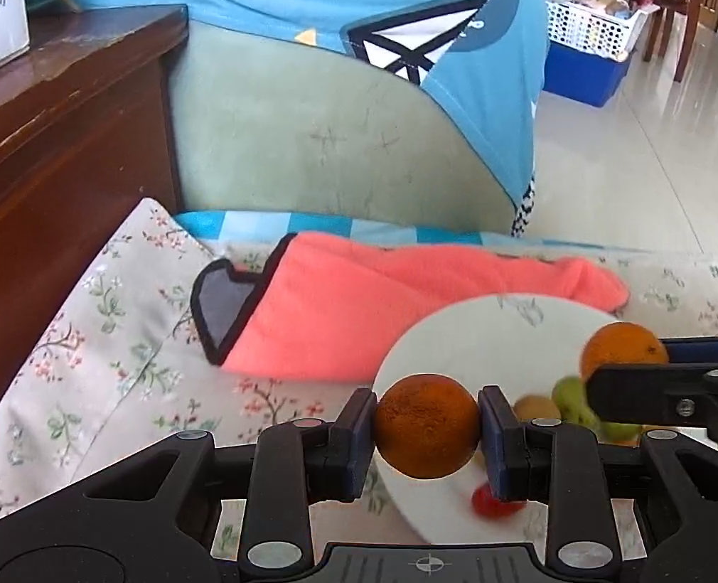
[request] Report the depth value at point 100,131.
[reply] approximately 33.3cm
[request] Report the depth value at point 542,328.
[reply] approximately 33.3cm
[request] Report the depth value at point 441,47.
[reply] approximately 36.0cm
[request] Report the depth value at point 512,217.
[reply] approximately 46.4cm
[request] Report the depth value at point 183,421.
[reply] approximately 29.0cm
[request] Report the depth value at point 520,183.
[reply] approximately 43.5cm
